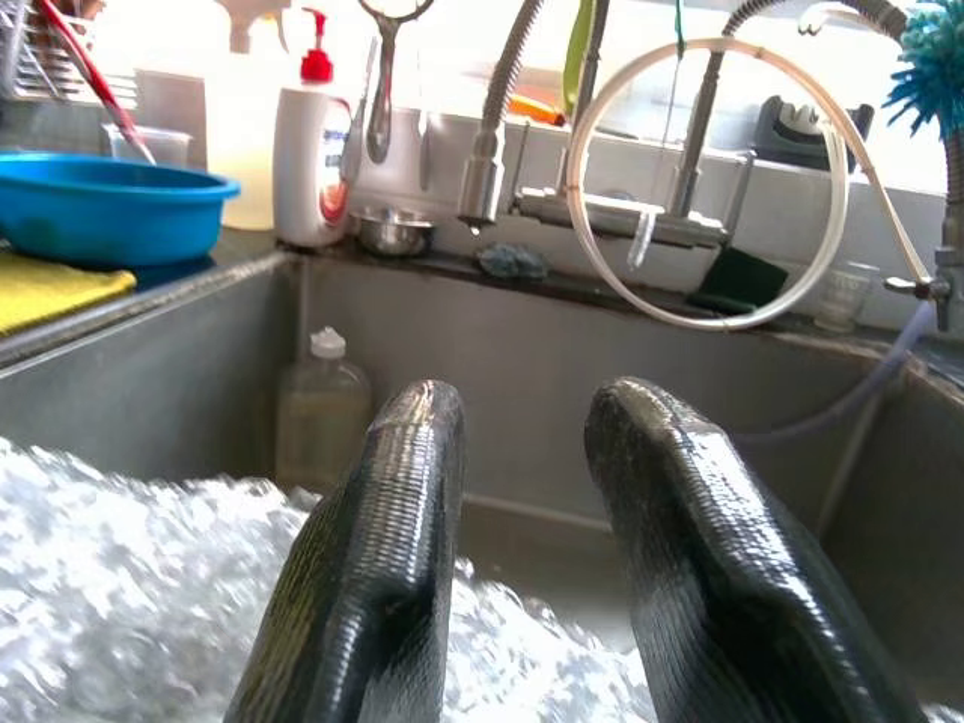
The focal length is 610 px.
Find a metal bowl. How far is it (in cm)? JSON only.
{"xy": [389, 232], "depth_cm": 54.8}
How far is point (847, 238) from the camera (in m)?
0.53
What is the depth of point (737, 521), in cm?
6.1
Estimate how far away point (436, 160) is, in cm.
56.4
